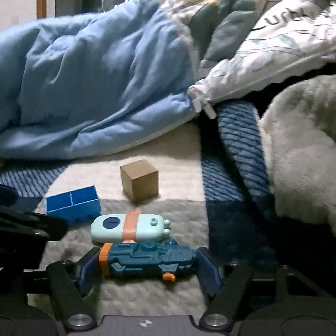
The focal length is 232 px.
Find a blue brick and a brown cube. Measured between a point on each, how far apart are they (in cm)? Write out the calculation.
Blue brick: pixel (73, 203), depth ≈ 20.3 cm
Brown cube: pixel (139, 181), depth ≈ 21.6 cm
Difference across the image ≈ 6.3 cm
Depth difference = 21.6 - 20.3 = 1.3 cm
Distance = √(difference across the image² + depth difference²) = √(6.3² + 1.3²) = 6.4 cm
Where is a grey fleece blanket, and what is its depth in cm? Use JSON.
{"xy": [322, 144], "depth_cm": 12.5}
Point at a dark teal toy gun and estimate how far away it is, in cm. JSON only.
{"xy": [149, 258], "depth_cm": 14.1}
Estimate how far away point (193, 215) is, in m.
0.20
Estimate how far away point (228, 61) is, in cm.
23.8
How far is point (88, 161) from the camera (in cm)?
29.5
